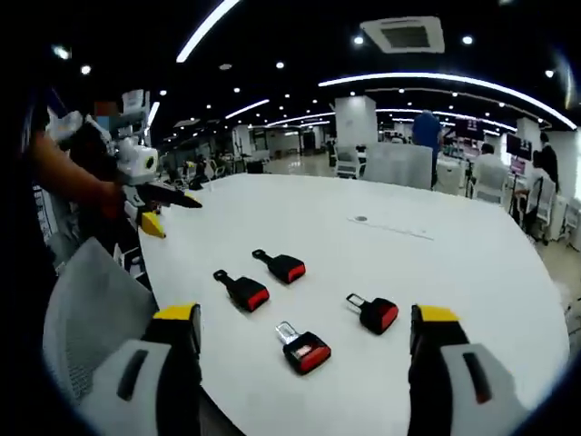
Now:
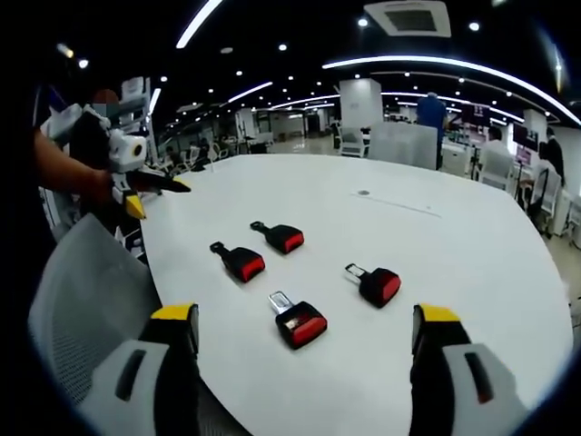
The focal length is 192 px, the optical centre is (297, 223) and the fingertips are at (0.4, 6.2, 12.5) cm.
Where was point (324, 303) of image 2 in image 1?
[327, 332]
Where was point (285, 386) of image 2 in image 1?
[294, 411]
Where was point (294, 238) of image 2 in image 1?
[296, 269]
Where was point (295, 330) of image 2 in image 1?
[301, 358]
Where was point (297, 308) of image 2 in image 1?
[303, 338]
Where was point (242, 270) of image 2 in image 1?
[248, 300]
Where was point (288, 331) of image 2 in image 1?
[295, 360]
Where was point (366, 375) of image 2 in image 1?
[368, 397]
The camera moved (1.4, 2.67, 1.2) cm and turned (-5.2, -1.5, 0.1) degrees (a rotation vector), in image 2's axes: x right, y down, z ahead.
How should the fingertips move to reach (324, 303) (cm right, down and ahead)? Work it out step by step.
In image 1: (327, 332)
Lens distortion: too large to triangulate
Depth by eye ≈ 24.6 cm
Right of the camera ≈ 3.8 cm
Down from the camera ≈ 11.1 cm
Offset = (right, down, depth) - fingertips = (3.8, 11.1, 24.6) - (0.4, 6.2, 12.5) = (3.4, 4.9, 12.1) cm
Between the fingers? no
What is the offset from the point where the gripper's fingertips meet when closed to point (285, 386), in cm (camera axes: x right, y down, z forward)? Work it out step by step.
In image 1: (294, 411)
Lens distortion: too large to triangulate
Depth by eye ≈ 14.6 cm
Right of the camera ≈ -1.2 cm
Down from the camera ≈ 17.1 cm
Offset = (right, down, depth) - fingertips = (-1.2, 17.1, 14.6) - (0.4, 6.2, 12.5) = (-1.6, 10.9, 2.1) cm
Between the fingers? no
